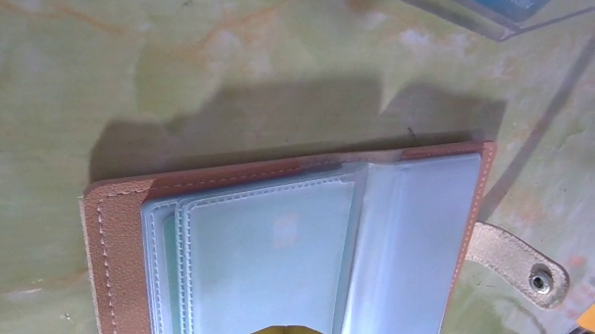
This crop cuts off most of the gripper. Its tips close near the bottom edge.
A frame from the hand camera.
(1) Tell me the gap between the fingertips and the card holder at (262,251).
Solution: approximately 0.022 m
